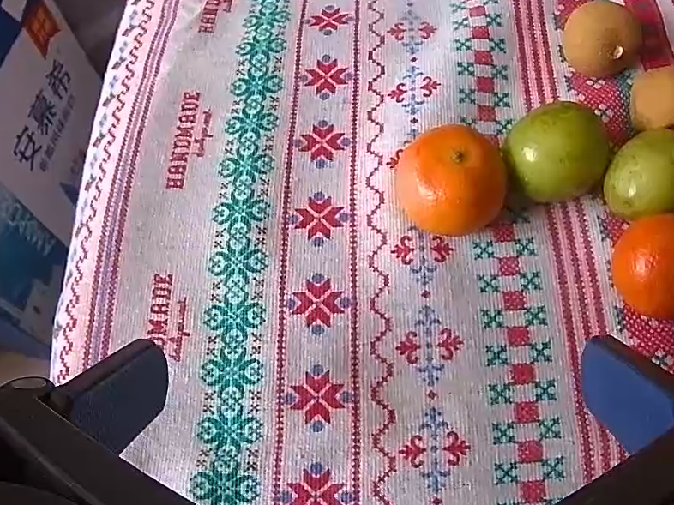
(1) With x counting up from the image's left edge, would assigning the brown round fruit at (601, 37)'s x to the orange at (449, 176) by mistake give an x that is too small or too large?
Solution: Too large.
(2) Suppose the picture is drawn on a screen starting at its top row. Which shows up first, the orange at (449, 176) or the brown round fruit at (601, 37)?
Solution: The brown round fruit.
